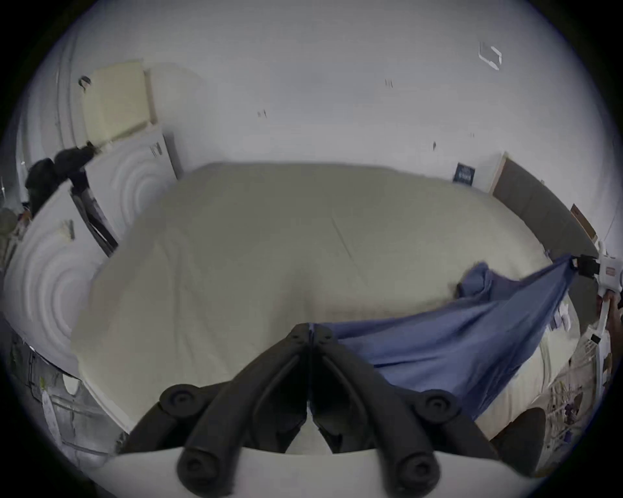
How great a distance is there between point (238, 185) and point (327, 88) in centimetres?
64.7

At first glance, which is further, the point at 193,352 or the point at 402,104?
the point at 402,104

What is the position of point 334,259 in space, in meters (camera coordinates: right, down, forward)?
(0.052, 0.022, 0.421)

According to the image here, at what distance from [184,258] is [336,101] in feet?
3.077

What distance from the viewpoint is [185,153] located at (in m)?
0.895

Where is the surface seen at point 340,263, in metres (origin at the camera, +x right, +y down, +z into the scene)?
(0.066, 0.031, 0.414)

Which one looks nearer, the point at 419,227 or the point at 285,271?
the point at 285,271

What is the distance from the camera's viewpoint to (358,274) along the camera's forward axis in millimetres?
392

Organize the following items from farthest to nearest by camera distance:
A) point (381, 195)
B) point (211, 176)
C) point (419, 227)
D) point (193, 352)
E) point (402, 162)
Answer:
point (402, 162) → point (211, 176) → point (381, 195) → point (419, 227) → point (193, 352)

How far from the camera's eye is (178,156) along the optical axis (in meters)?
0.902

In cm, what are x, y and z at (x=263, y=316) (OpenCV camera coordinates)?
(-9.0, 12.6, 32.4)

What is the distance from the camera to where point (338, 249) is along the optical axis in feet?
1.457

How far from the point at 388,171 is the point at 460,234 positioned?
20.49 inches

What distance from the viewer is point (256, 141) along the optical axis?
0.877 meters

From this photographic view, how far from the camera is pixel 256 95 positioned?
69.1 centimetres

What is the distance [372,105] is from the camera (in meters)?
0.711

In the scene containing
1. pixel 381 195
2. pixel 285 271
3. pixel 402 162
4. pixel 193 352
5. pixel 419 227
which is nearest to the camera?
pixel 193 352

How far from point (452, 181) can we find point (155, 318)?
4.985ft

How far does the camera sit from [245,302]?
13.51 inches

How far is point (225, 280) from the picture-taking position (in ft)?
1.232

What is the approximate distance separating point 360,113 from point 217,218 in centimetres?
83.0

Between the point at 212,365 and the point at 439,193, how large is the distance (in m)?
1.040

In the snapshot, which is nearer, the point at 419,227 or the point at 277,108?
the point at 419,227
